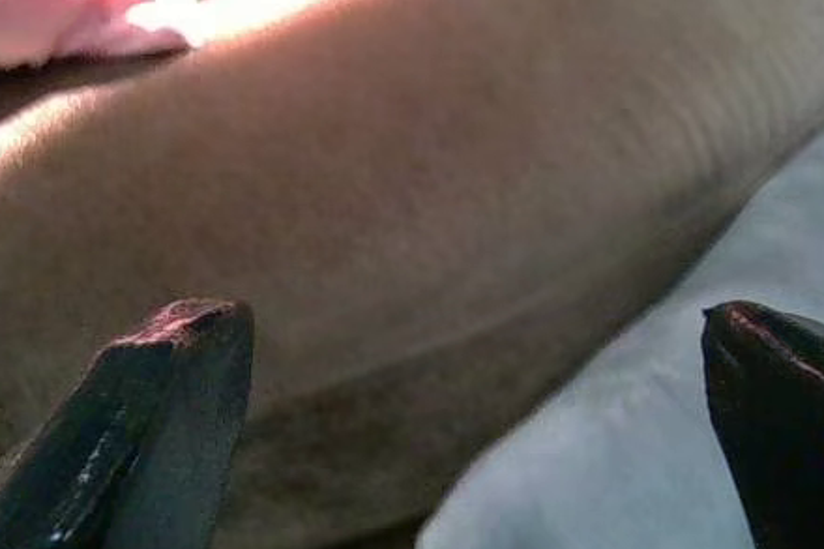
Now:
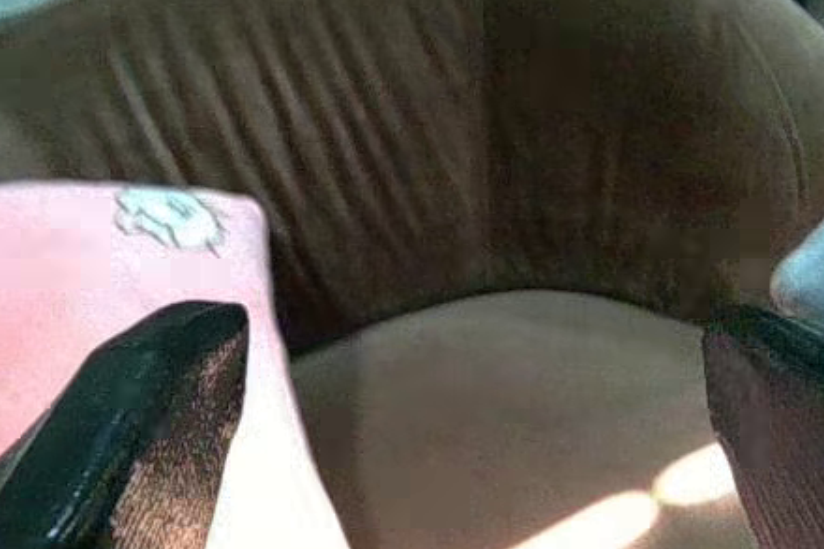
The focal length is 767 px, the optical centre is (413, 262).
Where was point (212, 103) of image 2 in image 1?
out of view
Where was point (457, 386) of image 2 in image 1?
out of view
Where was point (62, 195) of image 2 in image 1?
out of view
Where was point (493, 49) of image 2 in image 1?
out of view
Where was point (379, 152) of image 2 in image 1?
out of view
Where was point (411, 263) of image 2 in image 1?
out of view
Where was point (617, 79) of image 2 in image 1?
out of view
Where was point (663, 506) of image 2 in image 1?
out of view
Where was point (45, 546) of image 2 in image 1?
on the gripper
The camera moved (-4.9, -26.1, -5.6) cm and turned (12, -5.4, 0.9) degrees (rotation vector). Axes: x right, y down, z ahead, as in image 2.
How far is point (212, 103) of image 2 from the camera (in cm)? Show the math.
In image 1: out of view, so can't triangulate
Depth by eye ≈ 68.6 cm
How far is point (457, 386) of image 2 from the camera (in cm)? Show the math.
In image 1: out of view, so can't triangulate
Depth by eye ≈ 63.6 cm
